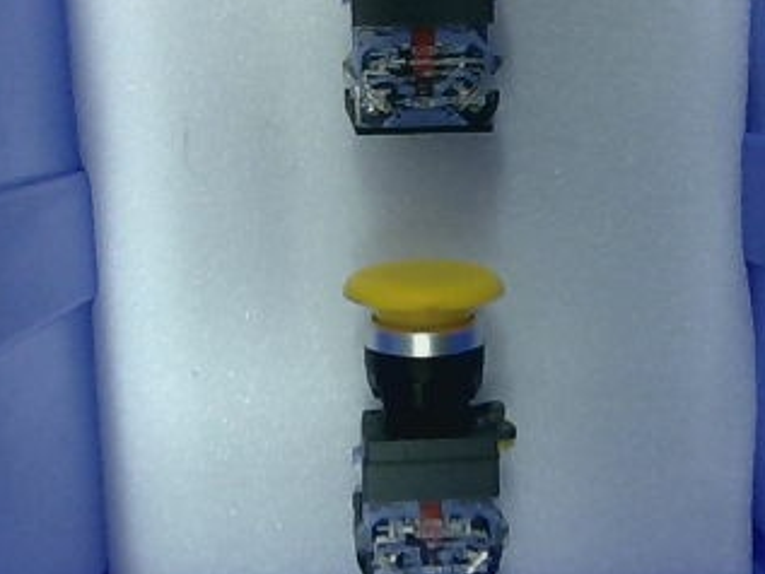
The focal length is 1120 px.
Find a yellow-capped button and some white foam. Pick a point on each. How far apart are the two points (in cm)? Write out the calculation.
Yellow-capped button: at (413, 295), depth ≈ 26.2 cm
White foam: at (242, 198), depth ≈ 28.8 cm
Gap across the image ≈ 4.9 cm
Depth gap = 28.8 − 26.2 = 2.6 cm
Total distance = √(gap across the image² + depth gap²) = √(4.9² + 2.6²) = 5.5 cm
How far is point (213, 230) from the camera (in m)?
0.288
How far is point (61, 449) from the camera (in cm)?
26.0
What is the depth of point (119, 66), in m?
0.283
